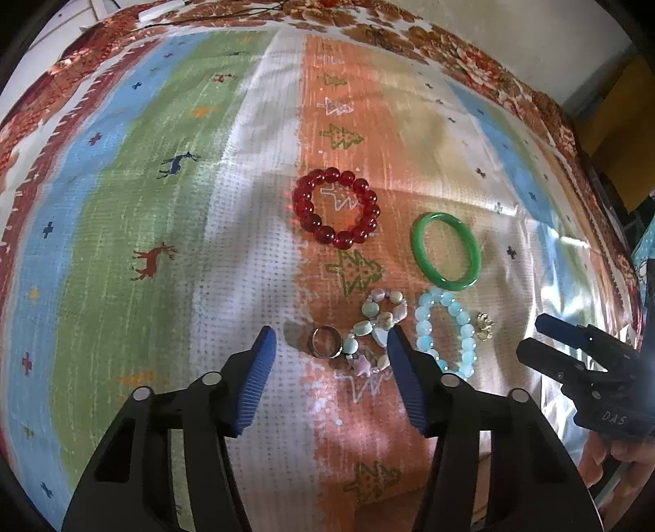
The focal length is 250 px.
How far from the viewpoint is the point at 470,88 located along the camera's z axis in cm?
45.8

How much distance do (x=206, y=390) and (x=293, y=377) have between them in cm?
7.1

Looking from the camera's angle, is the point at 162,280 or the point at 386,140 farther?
the point at 386,140

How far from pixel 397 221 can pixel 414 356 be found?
0.136 metres

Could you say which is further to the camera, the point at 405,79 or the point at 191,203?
the point at 405,79

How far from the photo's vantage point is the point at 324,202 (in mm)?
188

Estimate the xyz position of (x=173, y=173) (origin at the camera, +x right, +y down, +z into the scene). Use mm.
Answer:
(-125, -77, 159)

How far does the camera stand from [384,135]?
242 mm

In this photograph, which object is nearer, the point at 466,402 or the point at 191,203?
the point at 466,402

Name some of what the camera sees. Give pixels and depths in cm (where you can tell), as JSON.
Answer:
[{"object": "silver ring", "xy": [326, 341]}, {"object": "striped cloth", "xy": [122, 204], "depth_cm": 13.9}]

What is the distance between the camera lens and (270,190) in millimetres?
178

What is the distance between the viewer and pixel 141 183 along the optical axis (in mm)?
149

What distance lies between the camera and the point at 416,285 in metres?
0.185

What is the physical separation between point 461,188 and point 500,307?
134 millimetres

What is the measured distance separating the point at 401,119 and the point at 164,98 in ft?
0.950

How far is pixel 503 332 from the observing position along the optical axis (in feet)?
0.625

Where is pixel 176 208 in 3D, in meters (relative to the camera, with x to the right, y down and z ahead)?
(-0.111, -0.044, 0.151)

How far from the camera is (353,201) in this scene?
0.642 ft
